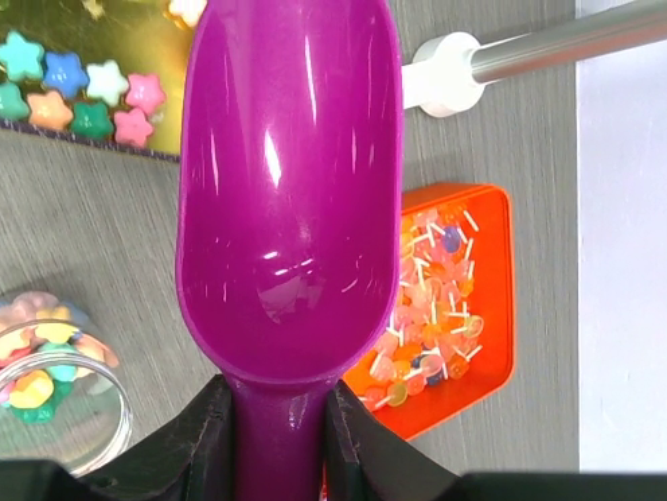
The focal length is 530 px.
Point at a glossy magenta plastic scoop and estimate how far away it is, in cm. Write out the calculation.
Pixel: (293, 127)
Opposite edges: (184, 318), (382, 326)
Apparent size = √((382 - 184)² + (326 - 318)²) = 198 px
True size ≈ 4.9 cm
Distance from the camera = focal length × true size / apparent size = 530 × 4.9 / 198 = 13.1 cm
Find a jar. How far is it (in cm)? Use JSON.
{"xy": [42, 393], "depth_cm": 29.1}
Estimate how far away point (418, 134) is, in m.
0.43
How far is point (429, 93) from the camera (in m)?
0.40
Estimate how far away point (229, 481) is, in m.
0.11
